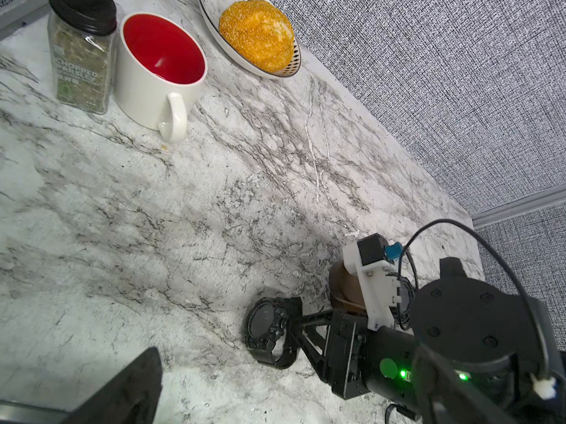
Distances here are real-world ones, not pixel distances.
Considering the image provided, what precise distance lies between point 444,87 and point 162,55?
0.65 metres

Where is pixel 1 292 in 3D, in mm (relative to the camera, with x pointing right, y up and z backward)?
(-214, -57, -191)

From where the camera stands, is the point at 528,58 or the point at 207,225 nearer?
the point at 207,225

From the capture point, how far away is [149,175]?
0.29 meters

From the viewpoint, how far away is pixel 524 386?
5.52 inches

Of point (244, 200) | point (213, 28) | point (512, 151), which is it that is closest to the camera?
point (244, 200)

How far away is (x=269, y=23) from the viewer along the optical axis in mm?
401

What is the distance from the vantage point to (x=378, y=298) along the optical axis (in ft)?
0.82

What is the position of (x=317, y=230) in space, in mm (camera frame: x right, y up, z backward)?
(56, -29, -415)

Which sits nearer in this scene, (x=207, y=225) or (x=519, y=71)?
(x=207, y=225)

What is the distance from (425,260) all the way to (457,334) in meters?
0.51

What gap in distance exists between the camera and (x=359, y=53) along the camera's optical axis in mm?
608

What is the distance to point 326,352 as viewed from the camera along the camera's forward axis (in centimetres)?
23.1

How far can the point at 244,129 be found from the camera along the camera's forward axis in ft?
1.30

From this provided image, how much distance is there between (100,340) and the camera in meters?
0.21

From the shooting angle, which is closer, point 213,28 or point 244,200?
point 244,200

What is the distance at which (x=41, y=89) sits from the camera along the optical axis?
0.831 feet

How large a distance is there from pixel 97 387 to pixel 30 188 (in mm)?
169

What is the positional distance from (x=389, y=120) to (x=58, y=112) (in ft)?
2.35

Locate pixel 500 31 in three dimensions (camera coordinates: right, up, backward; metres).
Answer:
(0.458, 0.357, -0.540)

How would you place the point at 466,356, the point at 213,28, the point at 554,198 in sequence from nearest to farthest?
1. the point at 466,356
2. the point at 213,28
3. the point at 554,198

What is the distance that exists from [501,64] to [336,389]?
2.428 ft

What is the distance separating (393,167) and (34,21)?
676mm
